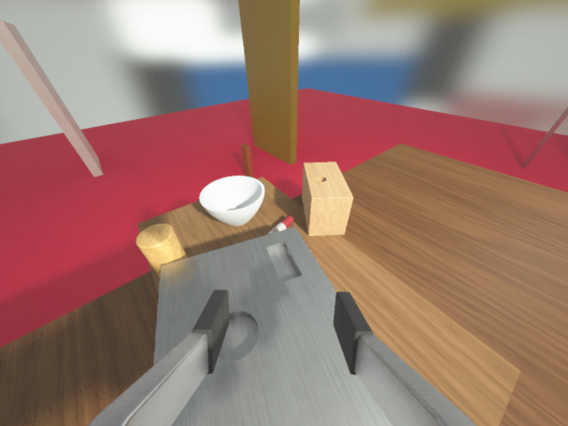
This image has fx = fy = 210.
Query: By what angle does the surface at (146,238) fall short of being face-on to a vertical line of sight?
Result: 0 deg
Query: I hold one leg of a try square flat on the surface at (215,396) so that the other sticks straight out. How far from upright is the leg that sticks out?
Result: 0 deg
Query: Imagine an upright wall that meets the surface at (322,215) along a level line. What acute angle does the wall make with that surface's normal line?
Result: 90 deg
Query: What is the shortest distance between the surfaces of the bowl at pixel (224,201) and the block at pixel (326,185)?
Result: 2.6 inches
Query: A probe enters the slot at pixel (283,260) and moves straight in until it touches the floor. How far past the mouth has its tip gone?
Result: 0.3 inches
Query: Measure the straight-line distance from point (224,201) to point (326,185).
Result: 6.9 inches
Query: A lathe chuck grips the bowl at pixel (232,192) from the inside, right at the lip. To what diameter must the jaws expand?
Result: 3.6 inches
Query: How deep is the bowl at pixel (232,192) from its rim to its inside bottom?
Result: 1.9 inches
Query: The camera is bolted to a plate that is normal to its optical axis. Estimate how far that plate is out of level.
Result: 50 deg
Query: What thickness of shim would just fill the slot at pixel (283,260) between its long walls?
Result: 0.9 inches
